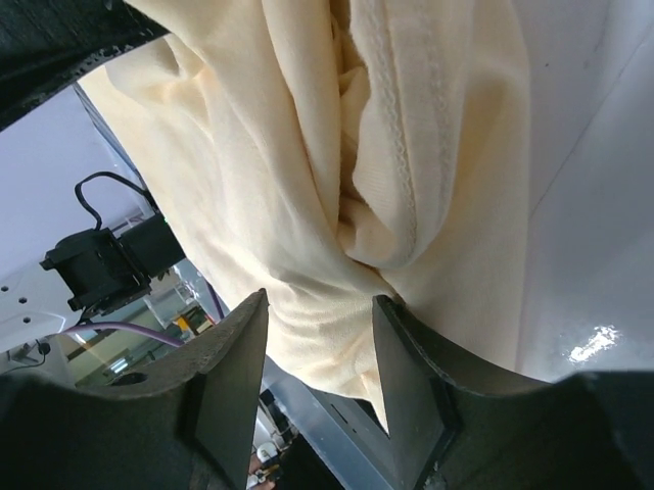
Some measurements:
Between the point at [366, 31] and the point at [393, 422], which is nearer the lens?
the point at [366, 31]
Which one is less deep in the scene, the point at [176, 261] or the point at [514, 335]?
the point at [514, 335]
Let me know the depth of the point at [388, 142]. A rough figure will do.
about 78 millimeters
depth from camera for the point at [157, 382]
A rough figure will do.
about 72 millimeters
Give me the direct distance from the point at [176, 261] to the point at [366, 31]. A rough figure will do.
about 445 millimeters
How far from the camera would you say the point at [614, 258] is? A rough figure will do.
about 82 millimeters
